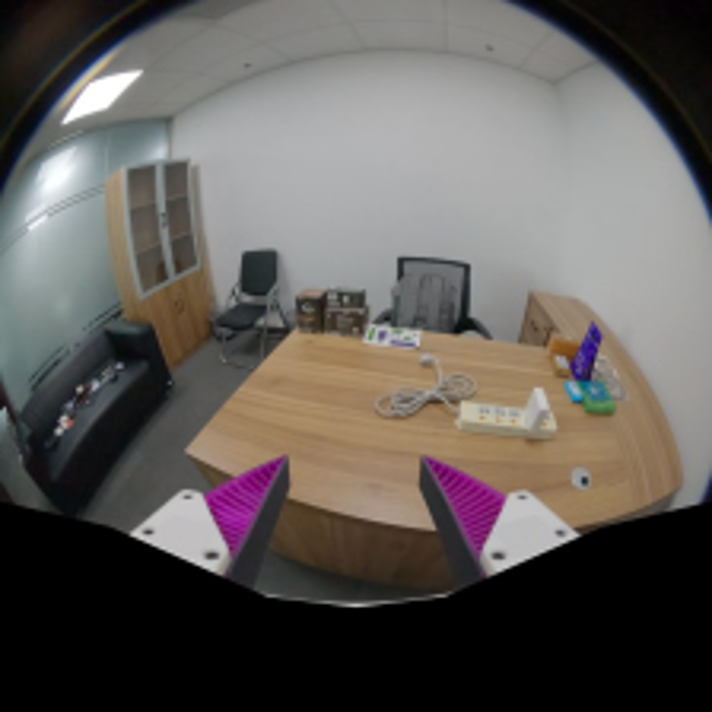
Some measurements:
Point to a white power strip. Not visible? Then just say "not visible".
Answer:
(497, 414)
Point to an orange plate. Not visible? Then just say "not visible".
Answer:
not visible
Can you see whether the surface at (233, 138) or the surface at (392, 519) is farther from the camera?
Answer:
the surface at (233, 138)
From where this photo was taken, how far away is the wooden cabinet at (166, 224)? Roughly is fine. Write numbers in words. Not visible? Then just say "not visible".
Answer:
one hundred sixty-one centimetres
